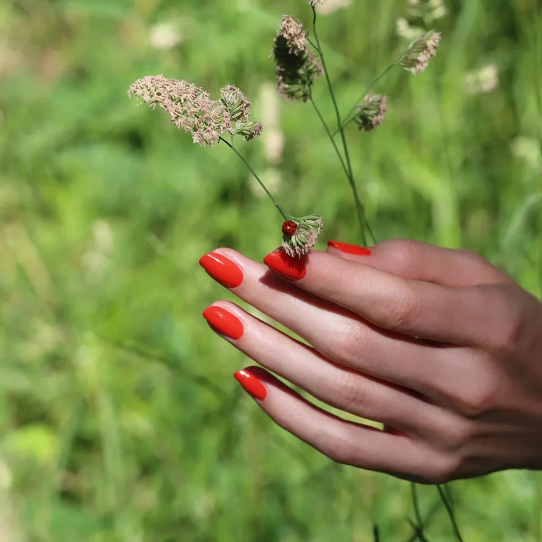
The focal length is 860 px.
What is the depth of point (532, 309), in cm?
31.4
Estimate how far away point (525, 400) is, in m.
0.313
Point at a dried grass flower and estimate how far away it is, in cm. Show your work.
Pixel: (198, 108)
Opposite edges: (131, 84), (261, 130)
Size in pixels = sqrt((261 - 131)**2 + (130 - 84)**2) = 138 px
Physical size ~ 3.9 cm
Depth = focal length * physical size / size in pixels = 860 * 3.9 / 138 = 24.3 cm
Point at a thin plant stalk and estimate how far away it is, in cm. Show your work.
Pixel: (343, 139)
Opposite edges: (312, 7), (366, 243)
Size in pixels = sqrt((366 - 312)**2 + (243 - 7)**2) = 242 px
Physical size ~ 8.6 cm
Depth = focal length * physical size / size in pixels = 860 * 8.6 / 242 = 30.6 cm
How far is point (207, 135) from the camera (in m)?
0.240
